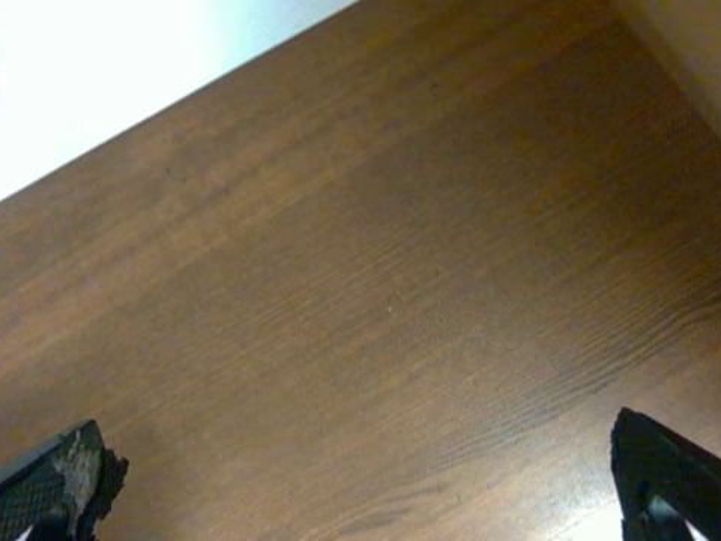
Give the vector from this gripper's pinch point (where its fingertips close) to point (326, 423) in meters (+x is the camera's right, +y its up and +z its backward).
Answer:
(-0.024, -0.093, -0.312)

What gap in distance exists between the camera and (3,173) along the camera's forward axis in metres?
0.415

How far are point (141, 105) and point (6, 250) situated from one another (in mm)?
183

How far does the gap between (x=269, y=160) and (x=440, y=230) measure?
0.170m

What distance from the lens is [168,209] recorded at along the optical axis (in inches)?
17.33

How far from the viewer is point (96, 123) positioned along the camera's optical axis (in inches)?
16.84

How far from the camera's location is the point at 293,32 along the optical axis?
46.8cm

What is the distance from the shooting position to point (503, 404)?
0.411 meters

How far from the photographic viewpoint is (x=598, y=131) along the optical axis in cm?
45.7

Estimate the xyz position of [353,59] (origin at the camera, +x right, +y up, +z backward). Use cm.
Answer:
(-0.7, 20.4, -46.9)

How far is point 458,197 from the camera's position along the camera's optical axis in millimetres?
444

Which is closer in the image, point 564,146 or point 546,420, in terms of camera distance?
point 546,420

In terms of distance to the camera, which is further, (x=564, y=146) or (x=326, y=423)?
(x=564, y=146)

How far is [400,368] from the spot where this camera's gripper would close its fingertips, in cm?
32.7

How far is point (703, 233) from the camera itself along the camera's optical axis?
1.444 feet

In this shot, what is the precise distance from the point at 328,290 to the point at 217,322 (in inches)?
3.98

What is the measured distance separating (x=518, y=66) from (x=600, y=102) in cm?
8.2

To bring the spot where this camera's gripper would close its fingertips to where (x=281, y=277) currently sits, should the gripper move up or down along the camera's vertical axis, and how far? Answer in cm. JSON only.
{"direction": "up", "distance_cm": 2.9}

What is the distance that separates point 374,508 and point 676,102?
454 millimetres

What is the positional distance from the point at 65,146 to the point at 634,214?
51.7 cm

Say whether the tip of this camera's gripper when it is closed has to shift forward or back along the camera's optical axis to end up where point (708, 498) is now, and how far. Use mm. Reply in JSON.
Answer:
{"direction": "back", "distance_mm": 25}

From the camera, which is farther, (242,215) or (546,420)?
(242,215)

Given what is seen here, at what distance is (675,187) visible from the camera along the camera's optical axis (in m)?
0.448

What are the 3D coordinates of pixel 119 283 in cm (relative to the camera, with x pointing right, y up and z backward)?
(-21.7, -1.1, -42.7)

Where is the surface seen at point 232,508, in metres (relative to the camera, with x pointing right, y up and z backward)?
(-0.106, -0.195, -0.394)
